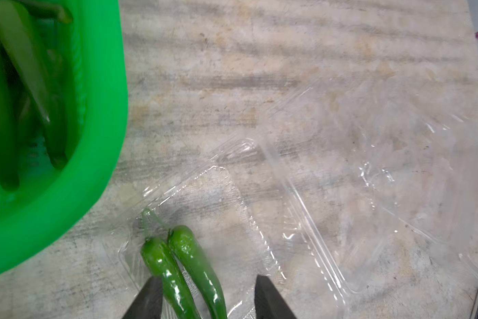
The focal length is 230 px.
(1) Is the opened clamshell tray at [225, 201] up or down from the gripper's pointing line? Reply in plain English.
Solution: To aim directly at the opened clamshell tray at [225, 201], the end effector must shift, in its own frame, down.
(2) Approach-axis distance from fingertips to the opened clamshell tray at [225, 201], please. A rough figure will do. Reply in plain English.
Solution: The remaining forward travel before the fingers are even with the opened clamshell tray at [225, 201] is 12 centimetres.
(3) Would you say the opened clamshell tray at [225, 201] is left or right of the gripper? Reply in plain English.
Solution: The side of the gripper that the opened clamshell tray at [225, 201] is on is the right.
